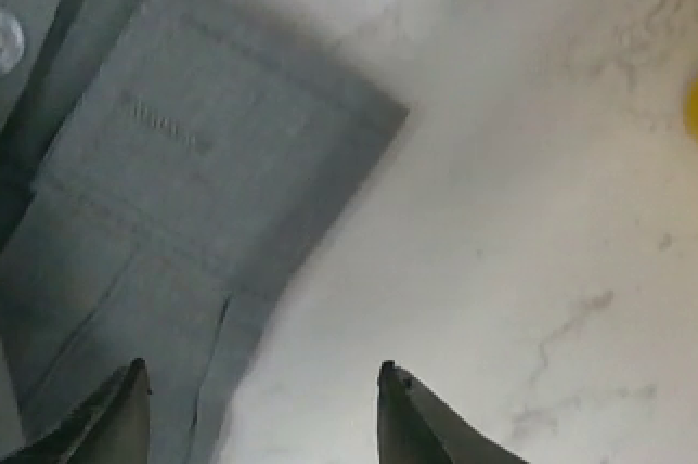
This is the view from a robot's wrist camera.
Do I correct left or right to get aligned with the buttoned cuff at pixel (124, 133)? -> left
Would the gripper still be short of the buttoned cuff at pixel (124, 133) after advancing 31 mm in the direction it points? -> yes
